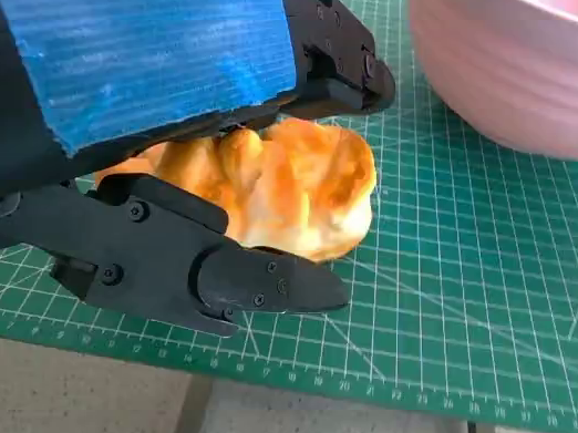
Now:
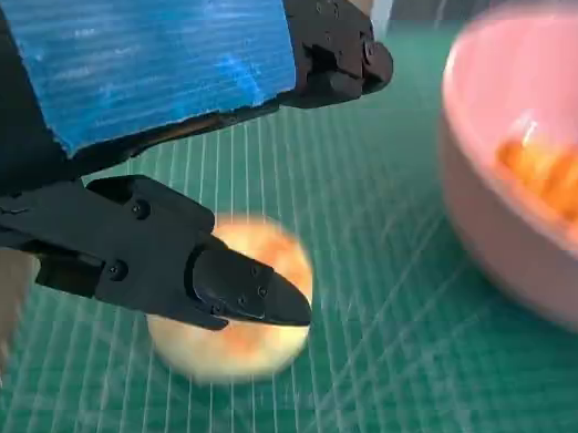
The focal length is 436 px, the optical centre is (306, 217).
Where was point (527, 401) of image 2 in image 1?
[441, 200]
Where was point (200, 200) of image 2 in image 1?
hidden
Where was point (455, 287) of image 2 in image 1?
[409, 118]
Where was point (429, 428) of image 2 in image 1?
hidden
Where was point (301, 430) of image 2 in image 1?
hidden
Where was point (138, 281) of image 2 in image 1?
on the gripper
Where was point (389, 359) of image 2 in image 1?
hidden
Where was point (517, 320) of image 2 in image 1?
[457, 151]
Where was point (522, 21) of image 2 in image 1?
out of view
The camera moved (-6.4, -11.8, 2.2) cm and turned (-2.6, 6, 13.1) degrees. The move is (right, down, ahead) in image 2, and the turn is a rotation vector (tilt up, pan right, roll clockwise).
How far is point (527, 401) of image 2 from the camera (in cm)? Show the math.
Same point in image 1: (441, 200)
Lens distortion: small
Corrected for the turn = (441, 200) rotated by (2.6, -6, -13.1) degrees = (384, 157)
Shift in y = 157 - 401 = -244 px
Pixels from centre = 157 - 217 = -60 px
Depth = (focal length · move down - pixels from centre · move ahead) / shift = (436 · (-11.8) - (-60) · 2.2) / (-244) = (-5144.8 - (-132)) / (-244) = -5012.8 / (-244) = 20.5 cm
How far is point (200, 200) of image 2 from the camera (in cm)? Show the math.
Same point in image 1: hidden, so can't triangulate
Estimated depth ≈ 26.2 cm
